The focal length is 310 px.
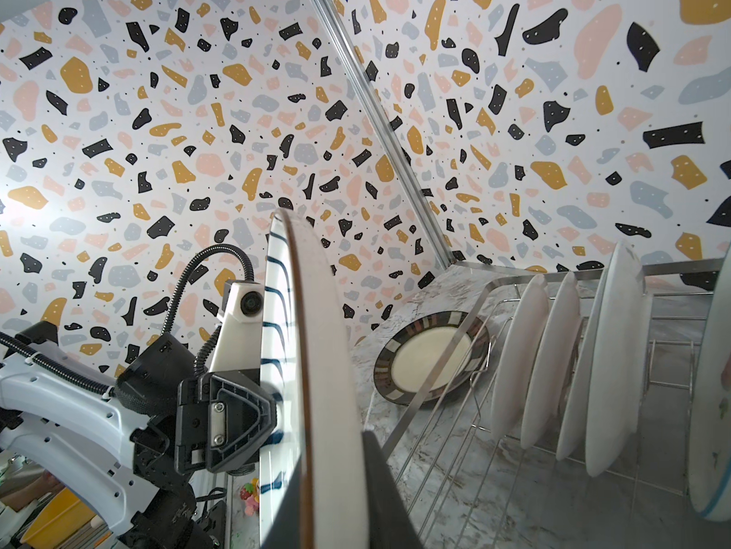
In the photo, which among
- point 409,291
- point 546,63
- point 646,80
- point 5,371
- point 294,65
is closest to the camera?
point 5,371

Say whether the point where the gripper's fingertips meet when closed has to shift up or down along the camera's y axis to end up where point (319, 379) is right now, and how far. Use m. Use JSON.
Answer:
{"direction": "up", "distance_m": 0.031}

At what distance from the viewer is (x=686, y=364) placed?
14.96 inches

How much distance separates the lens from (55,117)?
580 millimetres

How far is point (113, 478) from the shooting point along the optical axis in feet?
1.246

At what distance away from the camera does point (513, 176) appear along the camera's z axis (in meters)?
0.603

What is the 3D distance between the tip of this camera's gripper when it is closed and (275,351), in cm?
13.9

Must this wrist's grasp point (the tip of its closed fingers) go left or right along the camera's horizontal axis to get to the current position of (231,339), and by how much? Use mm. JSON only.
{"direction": "left", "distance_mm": 109}

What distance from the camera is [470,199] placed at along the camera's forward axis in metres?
0.728

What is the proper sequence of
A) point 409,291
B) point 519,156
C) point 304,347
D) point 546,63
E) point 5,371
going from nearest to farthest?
point 304,347 → point 5,371 → point 546,63 → point 519,156 → point 409,291

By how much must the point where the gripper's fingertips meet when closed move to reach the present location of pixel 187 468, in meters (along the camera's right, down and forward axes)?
(-0.126, 0.087, 0.127)

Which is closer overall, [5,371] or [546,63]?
[5,371]

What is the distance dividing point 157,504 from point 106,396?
0.194 m

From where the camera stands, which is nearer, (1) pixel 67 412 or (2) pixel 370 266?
(1) pixel 67 412

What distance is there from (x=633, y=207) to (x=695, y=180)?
0.073 meters

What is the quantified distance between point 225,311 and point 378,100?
70.6 cm

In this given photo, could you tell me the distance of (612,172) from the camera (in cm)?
46.8

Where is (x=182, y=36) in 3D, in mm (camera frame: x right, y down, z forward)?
(-410, -497, 650)

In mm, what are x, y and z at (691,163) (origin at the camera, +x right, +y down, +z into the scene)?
(384, -123, 397)

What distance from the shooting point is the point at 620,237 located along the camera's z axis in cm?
51.3

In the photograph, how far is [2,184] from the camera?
0.553m

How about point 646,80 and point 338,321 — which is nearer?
point 338,321

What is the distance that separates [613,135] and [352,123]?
0.551 metres

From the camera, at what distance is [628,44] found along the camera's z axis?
0.378 meters

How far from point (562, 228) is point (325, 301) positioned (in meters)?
0.634

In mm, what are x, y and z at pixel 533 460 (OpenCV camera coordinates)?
(191, 200, 371)

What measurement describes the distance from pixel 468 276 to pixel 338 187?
15.51 inches
